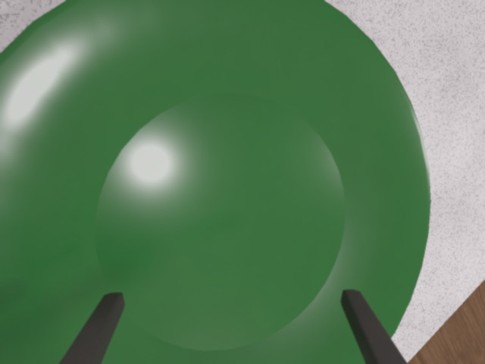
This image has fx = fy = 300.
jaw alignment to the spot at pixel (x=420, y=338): 13.5 cm to the right, then 11.3 cm down.
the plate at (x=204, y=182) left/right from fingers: 1.4 cm to the left.
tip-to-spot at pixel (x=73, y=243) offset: 6.9 cm to the left, then 0.4 cm up, then 2.9 cm forward.
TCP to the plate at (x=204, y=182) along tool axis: 5.6 cm.
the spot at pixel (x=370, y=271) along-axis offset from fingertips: 6.1 cm.
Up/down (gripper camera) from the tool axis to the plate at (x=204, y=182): Up.
